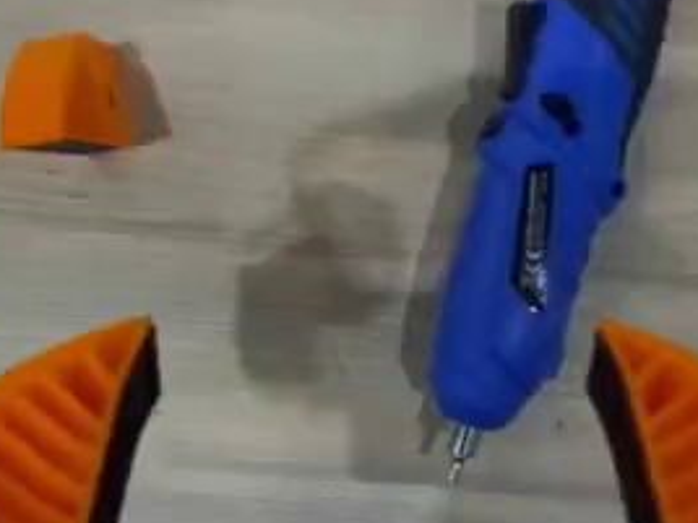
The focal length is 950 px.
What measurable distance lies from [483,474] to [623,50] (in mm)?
170

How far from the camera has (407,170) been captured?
1.199 ft

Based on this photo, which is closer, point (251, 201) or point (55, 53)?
point (55, 53)

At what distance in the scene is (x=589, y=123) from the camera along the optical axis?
32.4 cm

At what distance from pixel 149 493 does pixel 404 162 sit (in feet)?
0.542

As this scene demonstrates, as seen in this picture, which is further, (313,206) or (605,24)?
(313,206)

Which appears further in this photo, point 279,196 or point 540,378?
point 279,196

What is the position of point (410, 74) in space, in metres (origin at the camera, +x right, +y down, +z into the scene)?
(0.023, -0.071, 0.362)

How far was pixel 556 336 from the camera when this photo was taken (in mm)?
332

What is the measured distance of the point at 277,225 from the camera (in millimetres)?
368

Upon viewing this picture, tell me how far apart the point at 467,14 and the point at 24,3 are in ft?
0.546

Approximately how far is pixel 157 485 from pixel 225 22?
183 millimetres

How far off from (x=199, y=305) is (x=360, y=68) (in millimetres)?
110

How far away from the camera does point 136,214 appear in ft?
1.207

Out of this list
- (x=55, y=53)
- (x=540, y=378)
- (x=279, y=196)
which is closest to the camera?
(x=55, y=53)

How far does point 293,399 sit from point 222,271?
0.057 metres

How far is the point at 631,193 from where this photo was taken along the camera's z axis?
1.200 ft

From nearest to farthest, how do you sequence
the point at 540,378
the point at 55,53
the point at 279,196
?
1. the point at 55,53
2. the point at 540,378
3. the point at 279,196

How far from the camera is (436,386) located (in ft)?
1.112

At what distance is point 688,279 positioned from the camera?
1.209 feet

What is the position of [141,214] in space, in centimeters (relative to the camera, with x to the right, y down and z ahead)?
(-8.0, -1.8, 36.8)

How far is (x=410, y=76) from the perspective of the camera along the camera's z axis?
0.362 m

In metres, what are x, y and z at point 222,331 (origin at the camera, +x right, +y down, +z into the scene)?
(-0.049, 0.028, 0.372)
